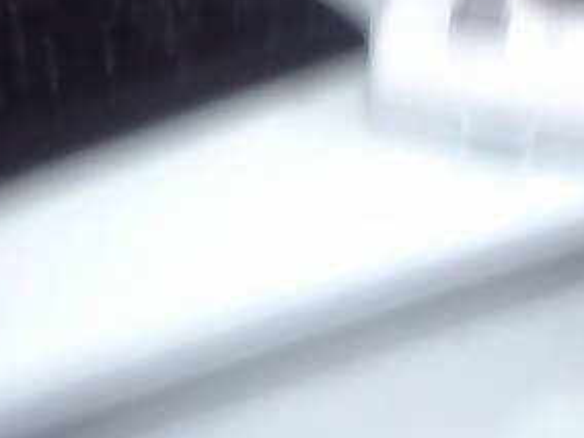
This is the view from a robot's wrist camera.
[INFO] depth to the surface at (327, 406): 11 inches
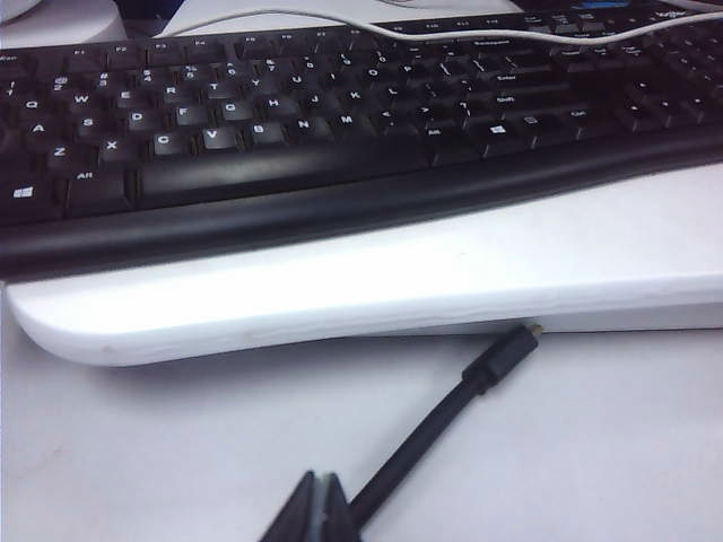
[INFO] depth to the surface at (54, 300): 7 inches
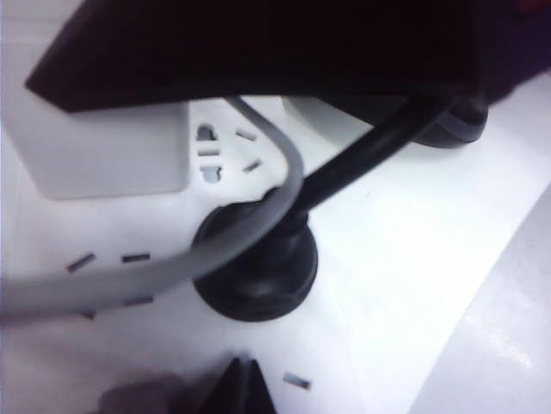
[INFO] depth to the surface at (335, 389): 4 inches
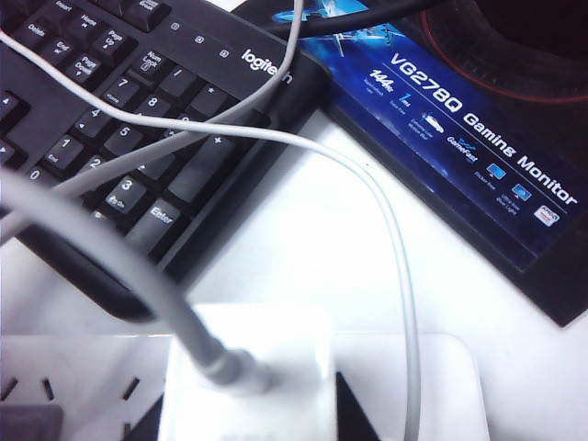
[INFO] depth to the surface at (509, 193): 8 inches
